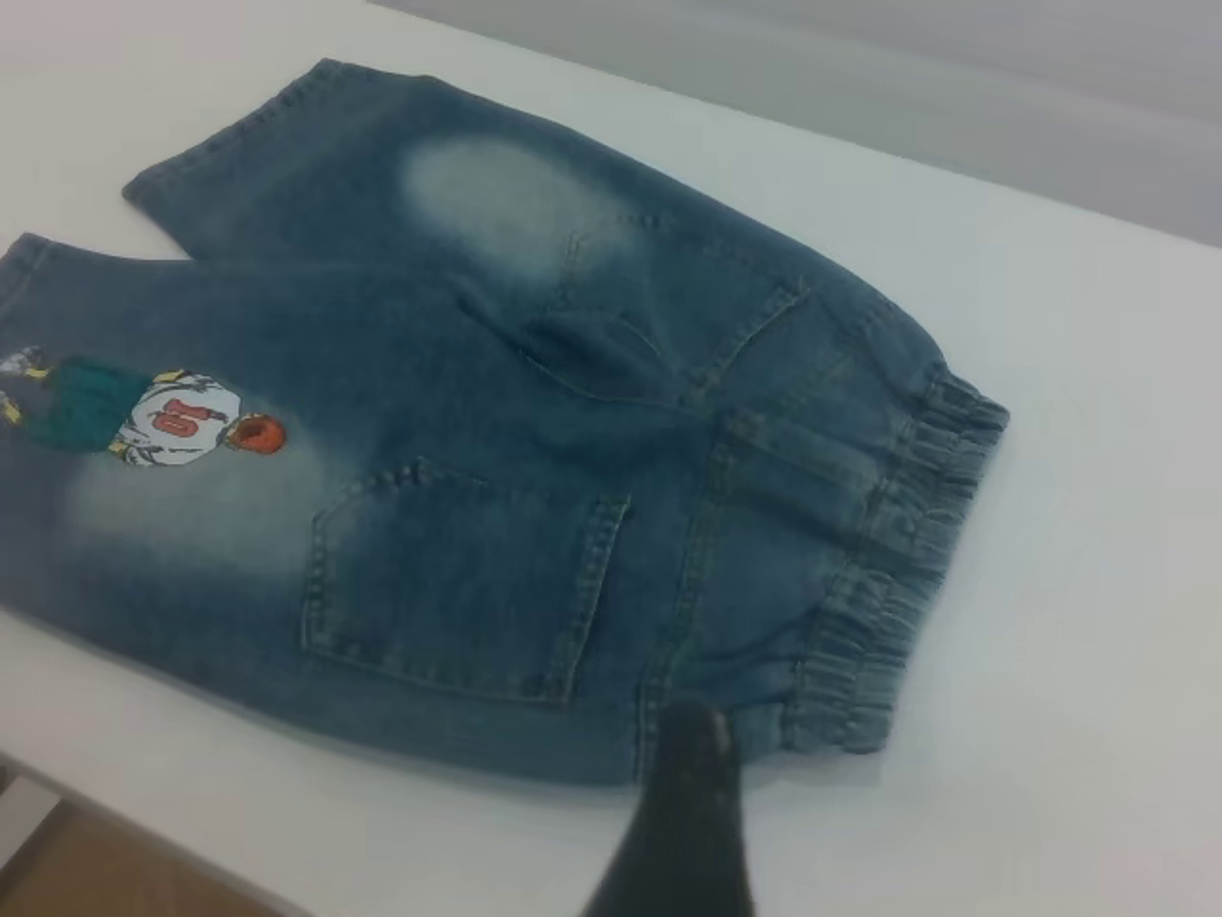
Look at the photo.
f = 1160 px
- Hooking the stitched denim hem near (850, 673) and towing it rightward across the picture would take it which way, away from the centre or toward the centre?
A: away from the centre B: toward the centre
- A
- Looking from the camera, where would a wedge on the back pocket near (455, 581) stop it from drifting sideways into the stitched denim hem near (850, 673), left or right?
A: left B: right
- B
